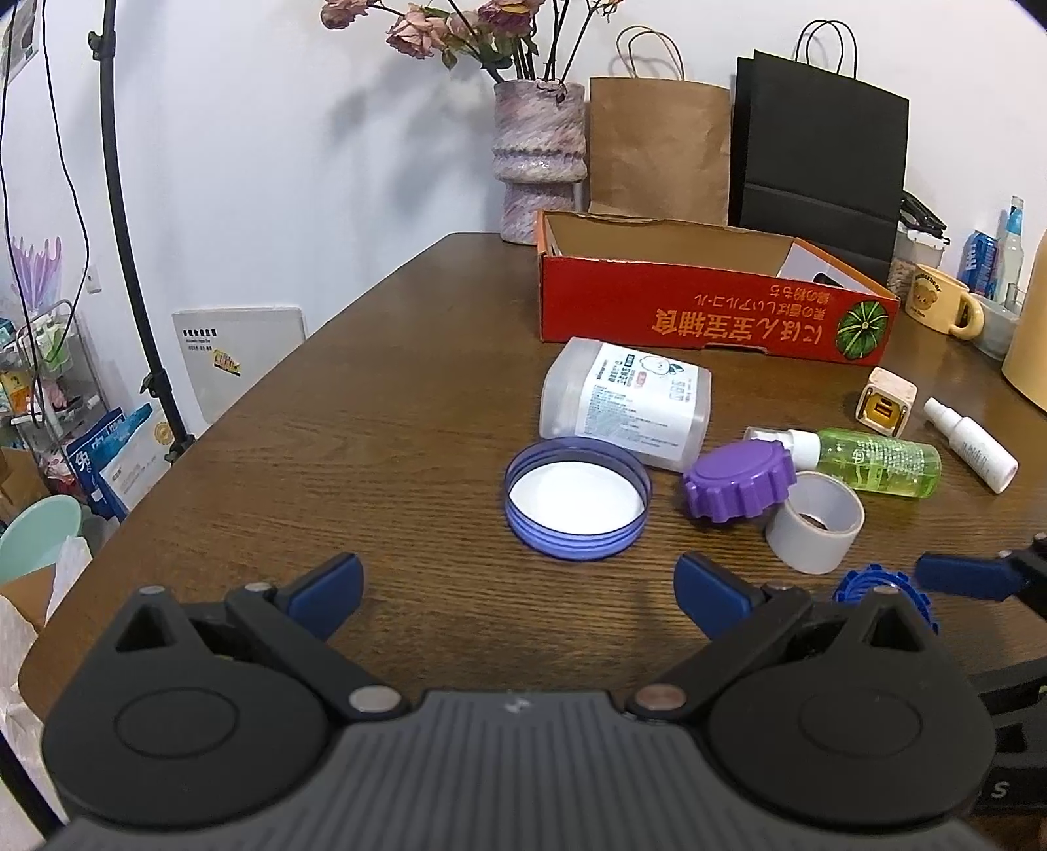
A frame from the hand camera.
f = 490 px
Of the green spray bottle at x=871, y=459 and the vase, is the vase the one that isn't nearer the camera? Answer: yes
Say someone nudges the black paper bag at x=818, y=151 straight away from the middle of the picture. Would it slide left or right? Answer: right
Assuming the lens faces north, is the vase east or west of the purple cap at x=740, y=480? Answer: west
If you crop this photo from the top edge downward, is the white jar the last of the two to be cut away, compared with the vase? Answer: yes
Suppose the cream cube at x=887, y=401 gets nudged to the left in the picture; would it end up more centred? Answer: yes
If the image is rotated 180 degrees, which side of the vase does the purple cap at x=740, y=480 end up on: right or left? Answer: left
